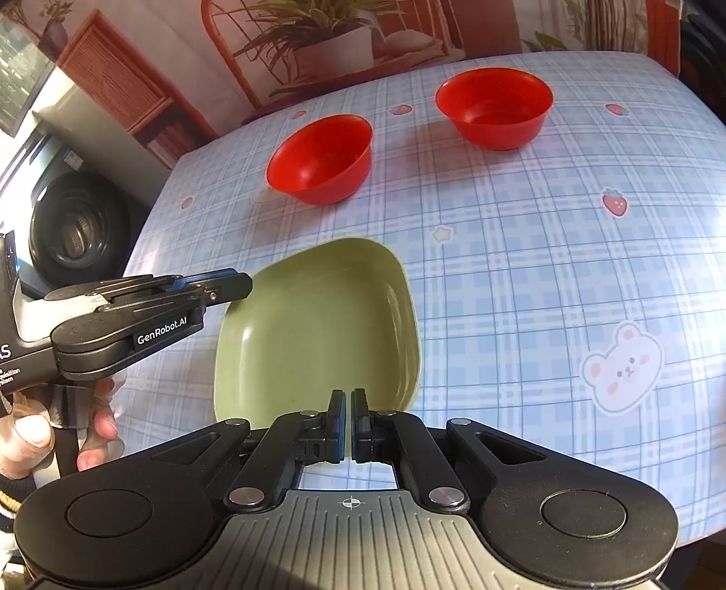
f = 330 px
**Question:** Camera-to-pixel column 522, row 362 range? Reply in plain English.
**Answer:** Depth: 0.206 m.

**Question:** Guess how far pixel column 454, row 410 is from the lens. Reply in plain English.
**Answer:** The depth is 0.214 m.

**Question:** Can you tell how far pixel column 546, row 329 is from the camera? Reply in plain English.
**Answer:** 0.206 m, roughly.

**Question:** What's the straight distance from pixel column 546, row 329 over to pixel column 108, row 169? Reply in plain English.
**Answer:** About 1.609 m.

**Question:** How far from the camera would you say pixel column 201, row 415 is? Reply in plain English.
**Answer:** 0.303 m.

